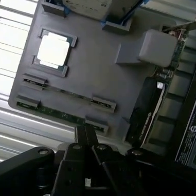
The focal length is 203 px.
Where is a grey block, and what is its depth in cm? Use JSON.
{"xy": [156, 47], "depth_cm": 17.7}
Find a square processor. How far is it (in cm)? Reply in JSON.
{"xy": [54, 49], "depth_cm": 30.1}
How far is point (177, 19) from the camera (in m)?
0.318
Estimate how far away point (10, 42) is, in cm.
32.5
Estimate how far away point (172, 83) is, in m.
0.322
